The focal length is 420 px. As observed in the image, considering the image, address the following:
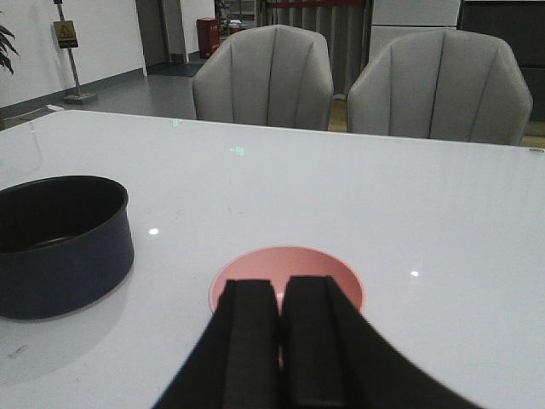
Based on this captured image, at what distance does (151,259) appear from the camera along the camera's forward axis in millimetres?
508

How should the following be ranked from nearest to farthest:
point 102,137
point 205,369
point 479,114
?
point 205,369
point 102,137
point 479,114

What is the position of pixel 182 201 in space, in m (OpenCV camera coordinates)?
(-0.134, 0.010, 0.644)

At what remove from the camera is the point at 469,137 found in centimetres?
121.2

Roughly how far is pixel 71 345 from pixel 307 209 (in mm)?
350

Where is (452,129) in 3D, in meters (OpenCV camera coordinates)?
(0.535, -0.192, 1.239)

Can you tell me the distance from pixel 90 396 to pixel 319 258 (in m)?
0.23

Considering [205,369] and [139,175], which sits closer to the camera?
[205,369]

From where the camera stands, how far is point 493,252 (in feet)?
1.67

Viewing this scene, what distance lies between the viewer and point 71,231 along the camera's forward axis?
551 millimetres

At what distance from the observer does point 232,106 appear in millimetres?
1472

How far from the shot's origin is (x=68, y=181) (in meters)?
0.53

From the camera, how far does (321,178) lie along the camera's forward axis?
0.71 m

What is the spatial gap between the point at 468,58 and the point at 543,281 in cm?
91.4

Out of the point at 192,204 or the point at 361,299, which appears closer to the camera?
the point at 361,299

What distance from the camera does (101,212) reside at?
0.54 metres

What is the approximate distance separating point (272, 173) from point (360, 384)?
664mm

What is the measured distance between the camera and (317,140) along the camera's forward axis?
0.88 metres

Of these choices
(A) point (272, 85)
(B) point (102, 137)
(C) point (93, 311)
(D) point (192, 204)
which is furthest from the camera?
(A) point (272, 85)

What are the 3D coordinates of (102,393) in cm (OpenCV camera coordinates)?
(-13.6, 16.2, 34.5)

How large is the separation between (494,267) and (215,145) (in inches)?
22.15

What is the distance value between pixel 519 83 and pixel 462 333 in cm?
93.7

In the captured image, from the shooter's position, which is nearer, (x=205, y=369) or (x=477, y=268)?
(x=205, y=369)
